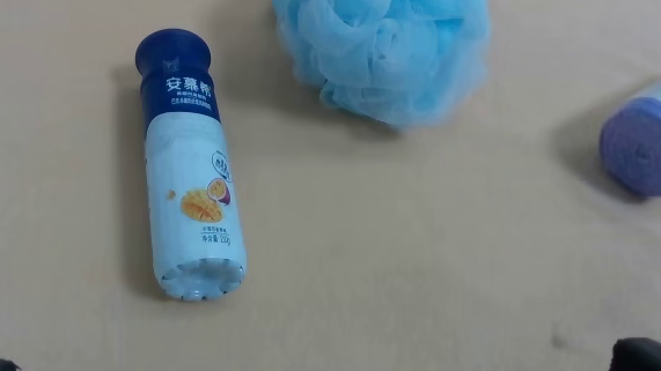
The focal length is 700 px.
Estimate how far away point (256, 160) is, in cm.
45.5
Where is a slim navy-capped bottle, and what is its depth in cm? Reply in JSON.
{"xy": [192, 171], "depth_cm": 38.7}
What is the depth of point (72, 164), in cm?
44.3
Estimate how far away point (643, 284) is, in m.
0.421
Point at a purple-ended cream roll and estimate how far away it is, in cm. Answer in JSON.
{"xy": [637, 149], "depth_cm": 43.1}
